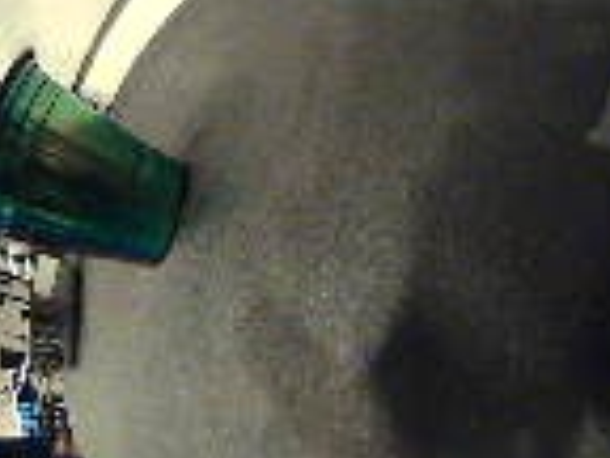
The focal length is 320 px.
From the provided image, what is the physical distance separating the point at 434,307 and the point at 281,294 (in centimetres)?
6.3

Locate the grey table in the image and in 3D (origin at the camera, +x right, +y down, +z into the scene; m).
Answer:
[531,252], at (0.055, 0.007, 0.066)

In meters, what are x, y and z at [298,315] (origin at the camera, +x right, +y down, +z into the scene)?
(-0.004, 0.031, 0.120)

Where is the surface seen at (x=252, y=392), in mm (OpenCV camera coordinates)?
(-26, 63, 130)

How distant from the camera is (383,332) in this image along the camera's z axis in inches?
3.66

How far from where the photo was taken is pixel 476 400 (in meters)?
0.067

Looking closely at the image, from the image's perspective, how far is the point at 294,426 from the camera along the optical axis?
0.363 ft

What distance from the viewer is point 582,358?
5.1cm

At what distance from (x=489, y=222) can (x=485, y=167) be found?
0.018 meters

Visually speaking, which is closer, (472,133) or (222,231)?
(472,133)

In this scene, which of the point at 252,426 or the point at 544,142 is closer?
the point at 544,142

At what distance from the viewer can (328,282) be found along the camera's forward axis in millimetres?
114

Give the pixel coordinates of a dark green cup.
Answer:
(74,167)

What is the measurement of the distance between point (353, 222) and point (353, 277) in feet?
0.063

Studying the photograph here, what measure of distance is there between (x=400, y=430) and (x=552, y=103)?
0.355ft

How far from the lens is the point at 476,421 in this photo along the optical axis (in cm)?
6.6

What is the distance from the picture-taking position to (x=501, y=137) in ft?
0.266

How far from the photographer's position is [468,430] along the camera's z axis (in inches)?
2.63

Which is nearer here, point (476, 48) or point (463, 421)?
point (463, 421)
